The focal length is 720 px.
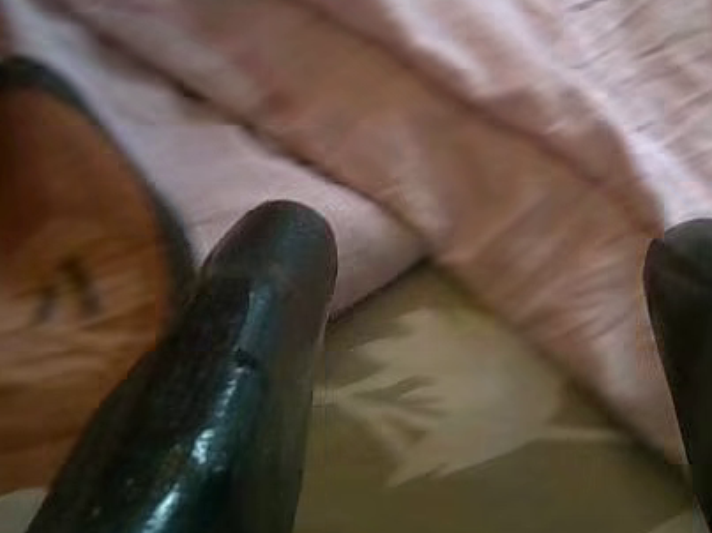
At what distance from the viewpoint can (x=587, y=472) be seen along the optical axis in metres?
0.230

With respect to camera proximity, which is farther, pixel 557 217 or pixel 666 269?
pixel 557 217

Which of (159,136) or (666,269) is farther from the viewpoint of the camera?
(159,136)

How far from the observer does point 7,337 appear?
0.662 ft

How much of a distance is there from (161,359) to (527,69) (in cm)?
21.0

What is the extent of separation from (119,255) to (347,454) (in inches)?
3.86

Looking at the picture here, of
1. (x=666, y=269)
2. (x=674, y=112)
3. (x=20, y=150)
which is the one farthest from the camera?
(x=674, y=112)

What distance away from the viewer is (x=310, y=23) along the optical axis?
252mm

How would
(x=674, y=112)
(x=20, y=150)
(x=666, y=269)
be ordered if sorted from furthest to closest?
1. (x=674, y=112)
2. (x=20, y=150)
3. (x=666, y=269)

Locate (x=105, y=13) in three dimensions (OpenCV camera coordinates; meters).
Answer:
(-0.087, -0.089, 0.253)

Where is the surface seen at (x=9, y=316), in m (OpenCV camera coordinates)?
(-0.092, 0.013, 0.204)

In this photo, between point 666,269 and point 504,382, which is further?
point 504,382

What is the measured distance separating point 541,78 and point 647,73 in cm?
5.9

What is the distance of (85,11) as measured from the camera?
0.830ft

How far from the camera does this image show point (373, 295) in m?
0.250

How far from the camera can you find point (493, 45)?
0.251 meters

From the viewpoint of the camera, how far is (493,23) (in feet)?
0.851

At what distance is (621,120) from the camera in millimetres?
236

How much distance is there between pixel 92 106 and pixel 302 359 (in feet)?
0.571

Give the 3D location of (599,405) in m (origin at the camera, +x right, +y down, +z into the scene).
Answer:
(0.079, 0.046, 0.230)

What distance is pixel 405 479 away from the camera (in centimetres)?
24.1

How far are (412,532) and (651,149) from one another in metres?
0.158

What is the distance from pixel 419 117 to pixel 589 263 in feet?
0.250
